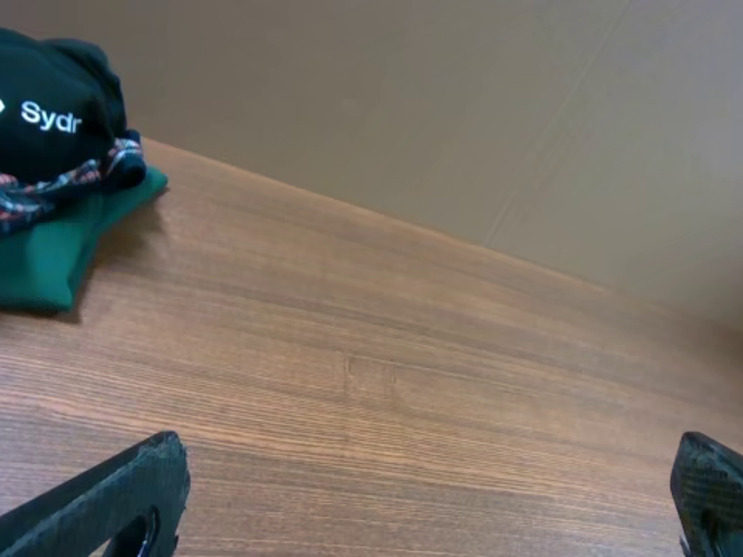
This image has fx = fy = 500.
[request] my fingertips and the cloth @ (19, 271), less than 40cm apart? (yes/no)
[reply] yes
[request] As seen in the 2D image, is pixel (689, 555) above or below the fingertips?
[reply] below
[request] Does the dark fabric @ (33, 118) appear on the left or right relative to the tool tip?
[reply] left
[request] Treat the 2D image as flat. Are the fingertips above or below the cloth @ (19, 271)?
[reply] below
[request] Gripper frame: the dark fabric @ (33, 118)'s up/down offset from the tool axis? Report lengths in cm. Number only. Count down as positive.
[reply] -2.9
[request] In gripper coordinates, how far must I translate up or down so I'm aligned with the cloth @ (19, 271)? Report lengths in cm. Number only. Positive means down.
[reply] 5.0
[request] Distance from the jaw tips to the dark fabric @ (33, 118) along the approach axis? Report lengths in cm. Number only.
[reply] 23.0
